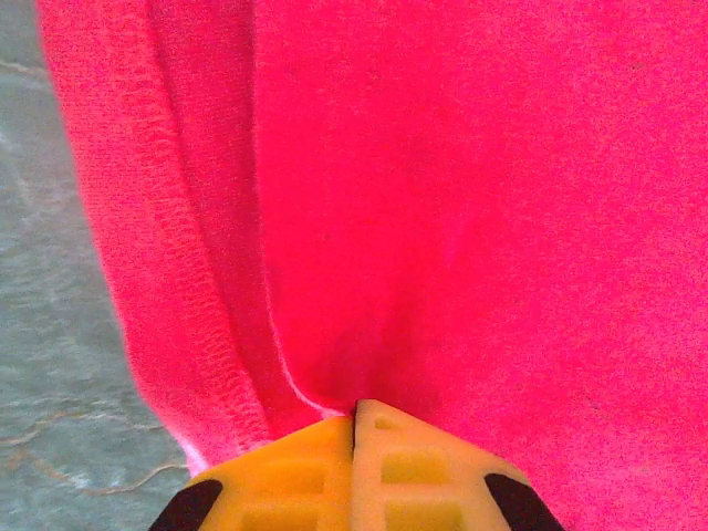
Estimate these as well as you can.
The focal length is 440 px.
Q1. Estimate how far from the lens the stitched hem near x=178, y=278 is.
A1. The stitched hem near x=178, y=278 sits about 9.0 cm away.

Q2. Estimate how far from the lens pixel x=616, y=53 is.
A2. Pixel x=616, y=53 sits about 8.4 cm away.

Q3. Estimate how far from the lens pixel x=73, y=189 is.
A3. Pixel x=73, y=189 sits about 8.6 cm away.

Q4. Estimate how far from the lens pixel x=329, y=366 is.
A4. Pixel x=329, y=366 sits about 9.8 cm away.

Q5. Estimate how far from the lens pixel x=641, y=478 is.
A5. Pixel x=641, y=478 sits about 11.5 cm away.

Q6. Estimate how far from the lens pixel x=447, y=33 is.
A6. Pixel x=447, y=33 sits about 8.1 cm away.

